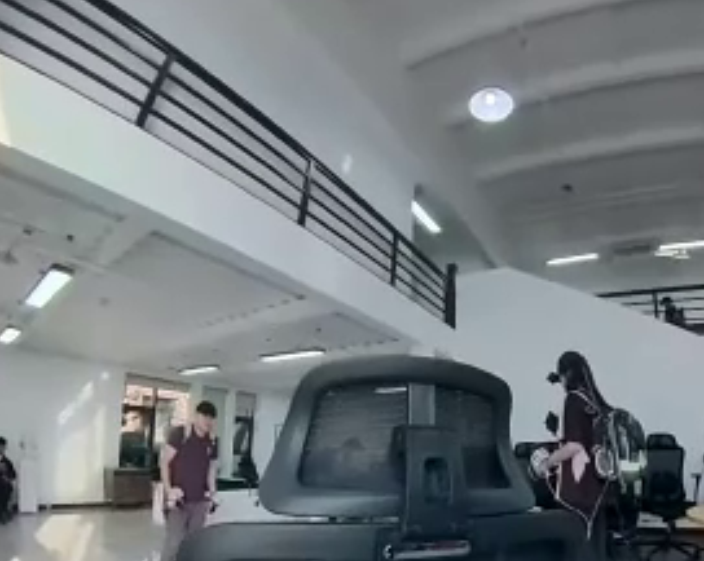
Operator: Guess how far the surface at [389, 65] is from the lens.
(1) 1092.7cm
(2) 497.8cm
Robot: 2
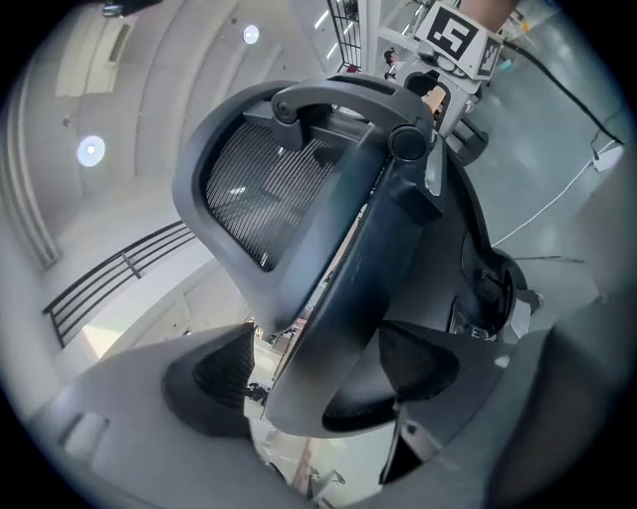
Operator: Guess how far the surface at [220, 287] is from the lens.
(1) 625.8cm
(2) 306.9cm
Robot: 2
